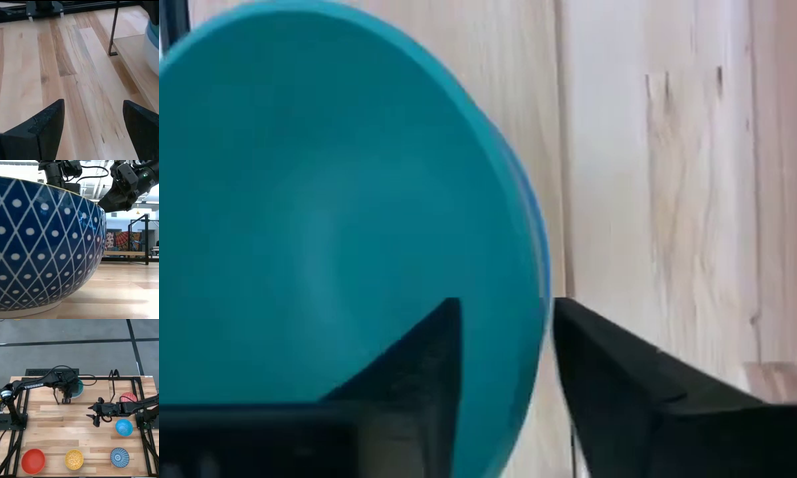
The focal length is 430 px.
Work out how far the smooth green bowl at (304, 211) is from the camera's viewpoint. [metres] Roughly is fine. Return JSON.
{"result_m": 0.17}
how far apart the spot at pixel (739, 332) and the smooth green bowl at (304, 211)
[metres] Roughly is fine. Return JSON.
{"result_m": 0.23}
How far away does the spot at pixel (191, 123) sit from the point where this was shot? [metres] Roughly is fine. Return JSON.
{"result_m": 0.14}
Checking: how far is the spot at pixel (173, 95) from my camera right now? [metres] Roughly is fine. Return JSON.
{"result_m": 0.13}
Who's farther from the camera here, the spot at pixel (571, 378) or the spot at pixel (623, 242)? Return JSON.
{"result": "spot at pixel (623, 242)"}
